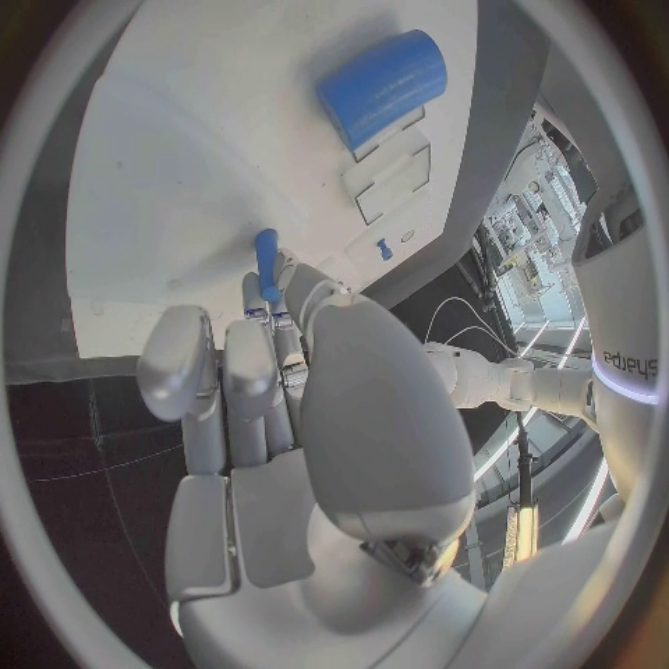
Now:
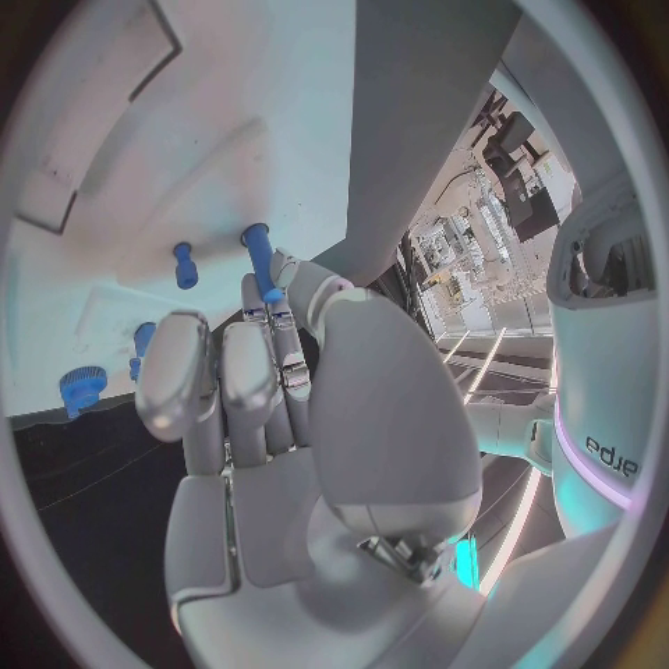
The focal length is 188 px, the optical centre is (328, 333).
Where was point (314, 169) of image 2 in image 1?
[436, 200]
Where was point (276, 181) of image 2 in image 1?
[421, 208]
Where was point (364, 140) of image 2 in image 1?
[459, 181]
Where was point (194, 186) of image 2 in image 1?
[396, 211]
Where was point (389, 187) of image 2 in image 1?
[470, 198]
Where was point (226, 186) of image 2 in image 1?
[405, 211]
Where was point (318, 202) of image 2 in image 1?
[434, 214]
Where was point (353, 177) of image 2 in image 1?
[451, 199]
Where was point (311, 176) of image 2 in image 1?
[434, 203]
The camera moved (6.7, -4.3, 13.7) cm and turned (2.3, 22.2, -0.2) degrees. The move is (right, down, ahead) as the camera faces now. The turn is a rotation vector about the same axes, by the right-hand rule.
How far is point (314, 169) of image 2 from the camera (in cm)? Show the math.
In image 1: (436, 200)
Lens distortion: too large to triangulate
Depth: about 11.1 cm
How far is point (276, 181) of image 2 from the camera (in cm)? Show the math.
In image 1: (421, 208)
Lens distortion: too large to triangulate
Depth: about 10.3 cm
